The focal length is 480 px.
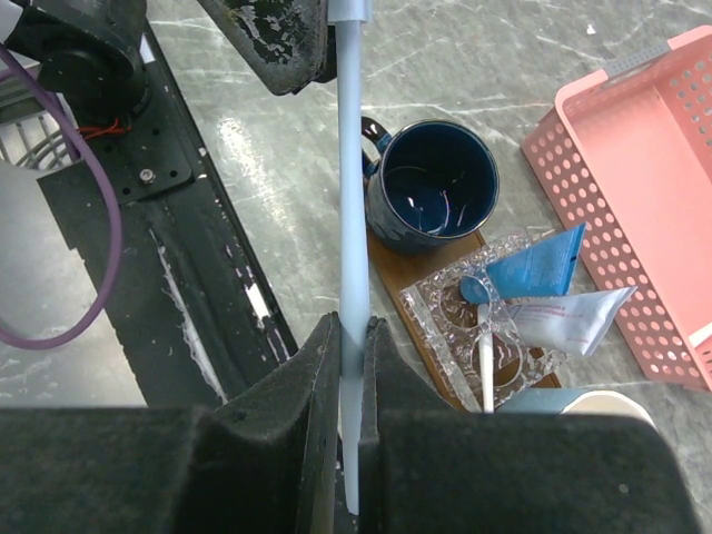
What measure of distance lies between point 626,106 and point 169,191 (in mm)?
476

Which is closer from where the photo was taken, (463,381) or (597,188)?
(463,381)

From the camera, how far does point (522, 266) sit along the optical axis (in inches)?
12.61

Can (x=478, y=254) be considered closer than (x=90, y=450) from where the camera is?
No

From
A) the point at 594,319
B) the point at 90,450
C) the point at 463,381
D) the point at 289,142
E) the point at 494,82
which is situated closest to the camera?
the point at 90,450

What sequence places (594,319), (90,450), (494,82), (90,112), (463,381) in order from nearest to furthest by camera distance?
1. (90,450)
2. (594,319)
3. (463,381)
4. (90,112)
5. (494,82)

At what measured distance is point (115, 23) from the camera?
303 millimetres

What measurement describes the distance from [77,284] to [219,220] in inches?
4.80

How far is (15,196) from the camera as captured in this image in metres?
0.396

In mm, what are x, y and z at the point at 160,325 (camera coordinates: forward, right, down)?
(397, -158, 47)

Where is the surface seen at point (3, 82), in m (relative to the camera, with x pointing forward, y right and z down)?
(0.407, -0.292, -0.153)

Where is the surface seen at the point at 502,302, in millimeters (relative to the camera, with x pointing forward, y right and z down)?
(341, 105, 25)

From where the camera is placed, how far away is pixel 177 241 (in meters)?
0.413

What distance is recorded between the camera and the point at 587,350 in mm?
260

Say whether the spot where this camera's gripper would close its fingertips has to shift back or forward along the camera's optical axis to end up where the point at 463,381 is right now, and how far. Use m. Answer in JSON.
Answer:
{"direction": "forward", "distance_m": 0.182}

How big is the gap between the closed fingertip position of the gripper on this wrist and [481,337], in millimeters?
208

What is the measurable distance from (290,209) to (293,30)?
34.1 centimetres

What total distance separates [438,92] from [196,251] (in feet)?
0.914

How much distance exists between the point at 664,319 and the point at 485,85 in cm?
28.0

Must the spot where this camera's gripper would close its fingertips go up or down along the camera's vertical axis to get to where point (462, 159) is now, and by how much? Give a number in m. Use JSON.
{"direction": "up", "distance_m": 0.102}

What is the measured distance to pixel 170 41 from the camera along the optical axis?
442 millimetres

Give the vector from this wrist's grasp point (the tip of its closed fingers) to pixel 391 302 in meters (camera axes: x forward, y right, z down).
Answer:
(0.284, 0.032, 0.013)

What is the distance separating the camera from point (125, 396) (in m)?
0.386

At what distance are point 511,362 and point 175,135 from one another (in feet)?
1.084

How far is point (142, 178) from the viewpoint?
402 millimetres

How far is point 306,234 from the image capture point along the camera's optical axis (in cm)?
43.4

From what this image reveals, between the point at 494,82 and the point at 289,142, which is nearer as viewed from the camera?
the point at 289,142
